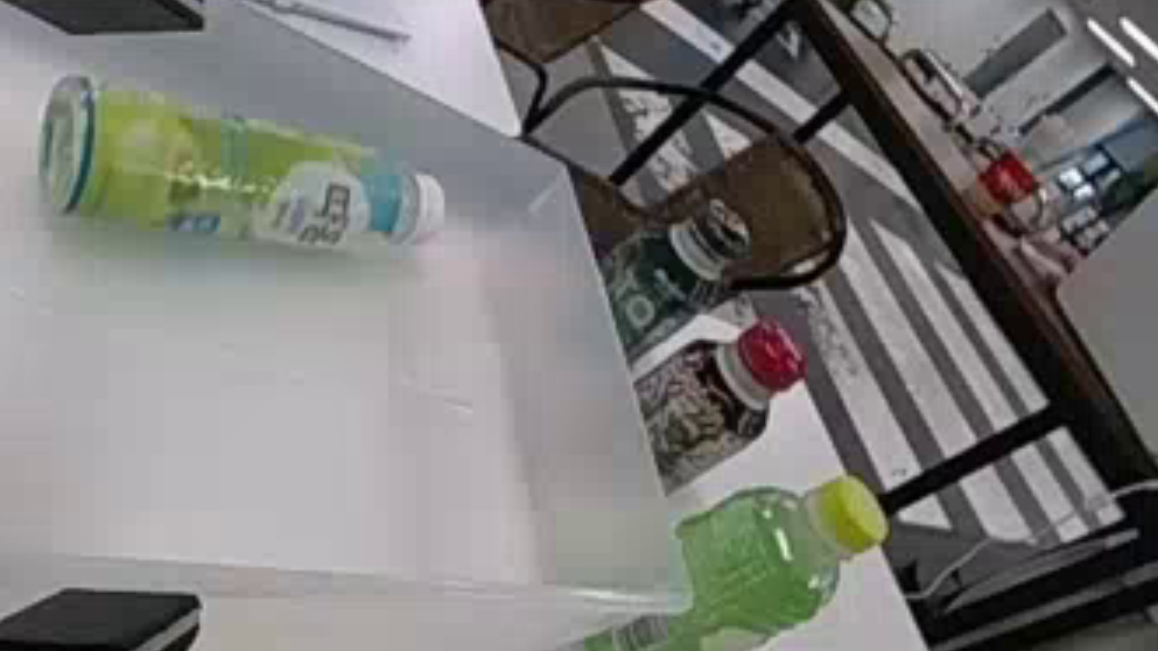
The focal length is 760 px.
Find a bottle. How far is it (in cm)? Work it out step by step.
Position in the image: (767, 544)
Edges: (696, 514), (764, 641)
Apparent span = sqrt((764 - 696)**2 + (641 - 514)**2) = 144 px
Actual span ~ 5.8 cm
Depth = focal length * actual span / apparent span = 760 * 5.8 / 144 = 30.6 cm
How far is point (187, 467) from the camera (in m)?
0.29
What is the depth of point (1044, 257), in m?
1.17
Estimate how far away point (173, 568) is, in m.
0.18
